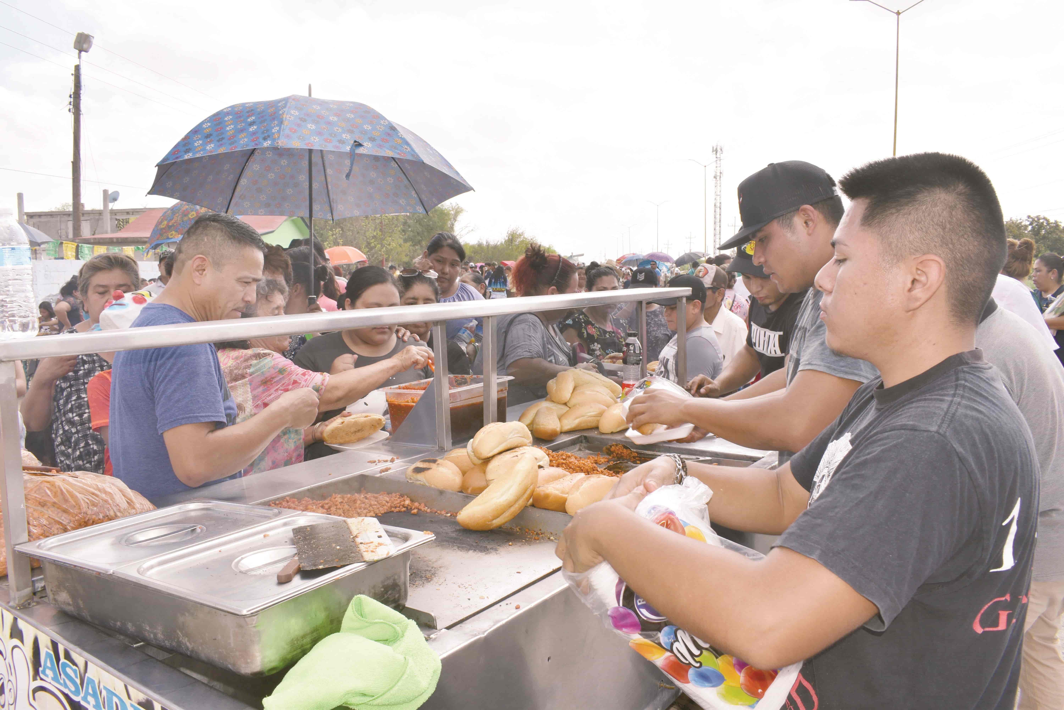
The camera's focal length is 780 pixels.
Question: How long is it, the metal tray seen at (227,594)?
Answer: It measures roughly 0.42 m.

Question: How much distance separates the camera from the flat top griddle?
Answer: Close to 1.25 m.

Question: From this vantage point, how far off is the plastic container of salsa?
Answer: It's about 1.71 m away.

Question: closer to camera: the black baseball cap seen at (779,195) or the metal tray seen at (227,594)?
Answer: The metal tray is nearer the lens.

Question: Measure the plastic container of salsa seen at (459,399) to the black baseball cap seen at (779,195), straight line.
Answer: 0.80 m or so.

